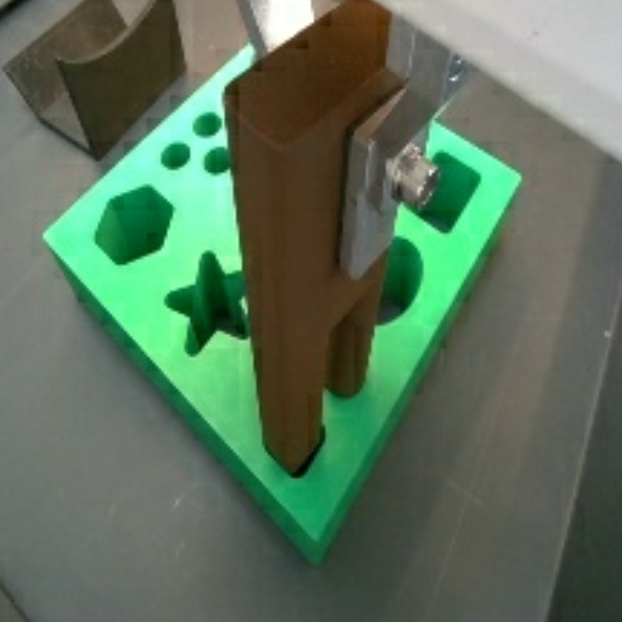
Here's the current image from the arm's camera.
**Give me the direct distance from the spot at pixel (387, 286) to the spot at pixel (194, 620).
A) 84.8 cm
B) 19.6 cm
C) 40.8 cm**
B

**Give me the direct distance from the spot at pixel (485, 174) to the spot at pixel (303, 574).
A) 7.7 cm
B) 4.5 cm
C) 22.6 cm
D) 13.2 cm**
C

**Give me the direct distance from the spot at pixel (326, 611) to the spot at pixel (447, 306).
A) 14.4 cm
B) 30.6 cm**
A

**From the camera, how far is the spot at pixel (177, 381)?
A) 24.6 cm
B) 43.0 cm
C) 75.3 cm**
A

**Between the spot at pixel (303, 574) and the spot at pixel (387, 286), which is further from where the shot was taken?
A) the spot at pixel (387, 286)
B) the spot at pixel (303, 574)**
A

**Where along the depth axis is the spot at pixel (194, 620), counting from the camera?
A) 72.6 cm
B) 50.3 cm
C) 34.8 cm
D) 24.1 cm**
D

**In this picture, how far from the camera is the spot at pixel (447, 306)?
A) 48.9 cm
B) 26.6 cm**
B

